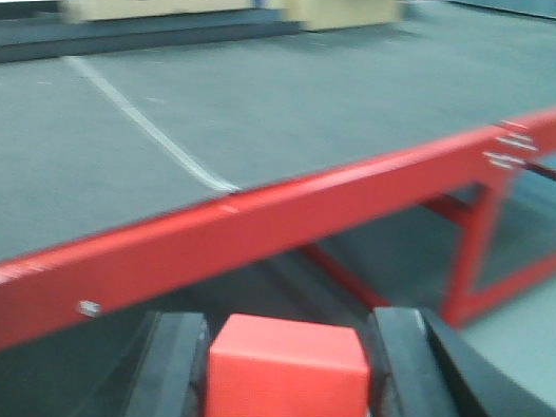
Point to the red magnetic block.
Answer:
(284, 400)

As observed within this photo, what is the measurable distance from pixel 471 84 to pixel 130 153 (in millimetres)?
849

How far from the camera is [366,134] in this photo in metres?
0.96

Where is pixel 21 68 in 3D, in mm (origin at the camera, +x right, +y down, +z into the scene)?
(-614, -337, 1263)

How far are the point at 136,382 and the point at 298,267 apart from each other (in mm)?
1789

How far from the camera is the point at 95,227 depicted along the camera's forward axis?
2.150 ft

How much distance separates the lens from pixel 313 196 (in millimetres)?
780

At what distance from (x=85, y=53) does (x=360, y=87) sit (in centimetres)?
72.6

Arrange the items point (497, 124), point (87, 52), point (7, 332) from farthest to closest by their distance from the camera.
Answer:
point (87, 52), point (497, 124), point (7, 332)

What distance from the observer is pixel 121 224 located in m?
0.66

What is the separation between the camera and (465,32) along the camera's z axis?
1841mm

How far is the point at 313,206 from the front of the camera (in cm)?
78.9

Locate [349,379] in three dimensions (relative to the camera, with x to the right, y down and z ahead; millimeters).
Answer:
(14, 33, 101)

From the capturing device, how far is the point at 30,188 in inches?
29.35

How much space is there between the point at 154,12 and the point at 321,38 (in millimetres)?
541

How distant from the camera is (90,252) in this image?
0.61 m

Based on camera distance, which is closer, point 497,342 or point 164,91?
point 164,91
